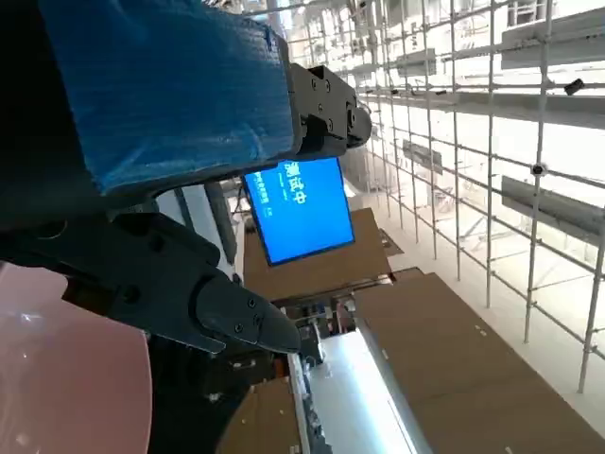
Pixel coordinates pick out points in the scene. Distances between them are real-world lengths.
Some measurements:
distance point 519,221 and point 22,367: Approximately 4.0 m.
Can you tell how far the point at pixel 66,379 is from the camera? I'd estimate 0.3 m.
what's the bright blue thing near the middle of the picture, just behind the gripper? it's a lit screen showing white chinese text on a blue background.
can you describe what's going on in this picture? a dark gripper with some blue tape or film on it reaches in from the left, over what looks like an indoor work area with brown cardboard-like panels and a shiny metallic strip. behind it there's a lit blue screen with white text, and a white wire grid runs along the right side. a smooth pinkish surface shows in the bottom left corner.
